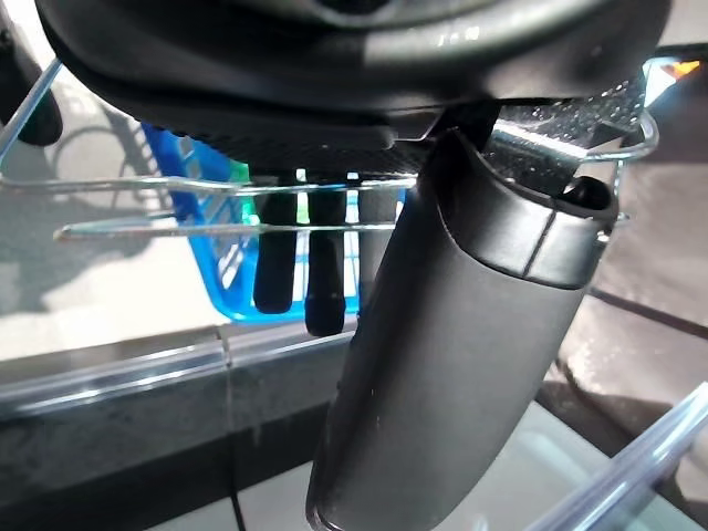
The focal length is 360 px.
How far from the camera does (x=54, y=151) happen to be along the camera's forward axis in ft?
1.313

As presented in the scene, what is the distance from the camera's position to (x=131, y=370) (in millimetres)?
463

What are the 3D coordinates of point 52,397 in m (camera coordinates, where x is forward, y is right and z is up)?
(0.416, -0.364, -0.161)

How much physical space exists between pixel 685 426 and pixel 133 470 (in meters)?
0.772

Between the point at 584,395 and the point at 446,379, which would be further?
the point at 584,395

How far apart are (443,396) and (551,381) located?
109.0 centimetres

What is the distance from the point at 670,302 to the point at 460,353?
911 millimetres

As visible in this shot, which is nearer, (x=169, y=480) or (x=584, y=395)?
(x=169, y=480)

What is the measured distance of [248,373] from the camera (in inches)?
20.26

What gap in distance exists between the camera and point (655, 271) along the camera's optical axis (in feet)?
2.470

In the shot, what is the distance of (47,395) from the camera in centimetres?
41.8

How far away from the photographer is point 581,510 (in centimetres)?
39.0

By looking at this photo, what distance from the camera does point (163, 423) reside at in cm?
48.0

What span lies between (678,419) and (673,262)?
359mm

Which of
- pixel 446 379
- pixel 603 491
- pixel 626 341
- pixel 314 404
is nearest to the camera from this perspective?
pixel 446 379

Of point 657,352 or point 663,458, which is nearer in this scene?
point 663,458

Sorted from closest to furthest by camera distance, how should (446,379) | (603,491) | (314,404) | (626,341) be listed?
1. (446,379)
2. (603,491)
3. (314,404)
4. (626,341)

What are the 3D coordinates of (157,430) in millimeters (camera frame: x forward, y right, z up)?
(481, -276, -229)

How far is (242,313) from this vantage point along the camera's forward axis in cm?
32.4

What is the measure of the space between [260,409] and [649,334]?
2.735 feet

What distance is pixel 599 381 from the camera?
2.890 ft

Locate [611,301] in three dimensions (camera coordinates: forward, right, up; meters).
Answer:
(0.843, 0.584, -0.097)

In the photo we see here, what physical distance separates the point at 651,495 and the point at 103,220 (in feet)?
2.622
